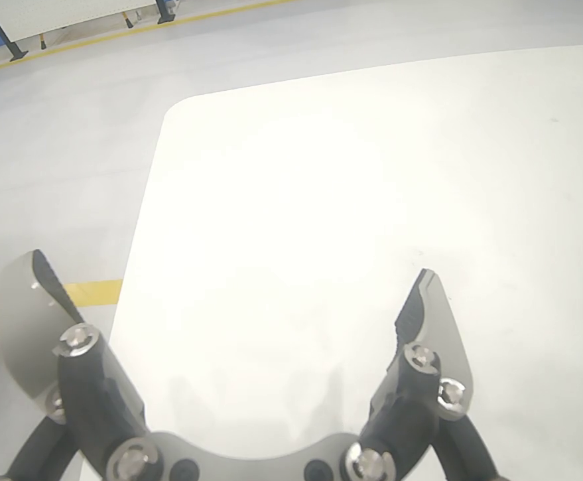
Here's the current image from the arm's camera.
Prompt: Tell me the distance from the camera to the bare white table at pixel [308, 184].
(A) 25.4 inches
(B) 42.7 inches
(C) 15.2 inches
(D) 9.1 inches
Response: (C) 15.2 inches

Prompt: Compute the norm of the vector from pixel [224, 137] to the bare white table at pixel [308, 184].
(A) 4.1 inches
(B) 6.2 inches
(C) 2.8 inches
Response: (B) 6.2 inches

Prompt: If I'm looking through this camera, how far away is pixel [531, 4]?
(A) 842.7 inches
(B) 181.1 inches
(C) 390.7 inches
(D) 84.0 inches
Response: (D) 84.0 inches

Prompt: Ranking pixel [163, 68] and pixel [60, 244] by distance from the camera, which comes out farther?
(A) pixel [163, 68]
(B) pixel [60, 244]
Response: (A) pixel [163, 68]

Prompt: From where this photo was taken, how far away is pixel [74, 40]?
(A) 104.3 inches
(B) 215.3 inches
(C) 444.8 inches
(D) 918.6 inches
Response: (A) 104.3 inches

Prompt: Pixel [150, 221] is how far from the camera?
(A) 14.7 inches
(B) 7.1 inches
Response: (A) 14.7 inches

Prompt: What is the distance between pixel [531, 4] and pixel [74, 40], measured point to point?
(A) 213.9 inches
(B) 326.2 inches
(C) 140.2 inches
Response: (C) 140.2 inches

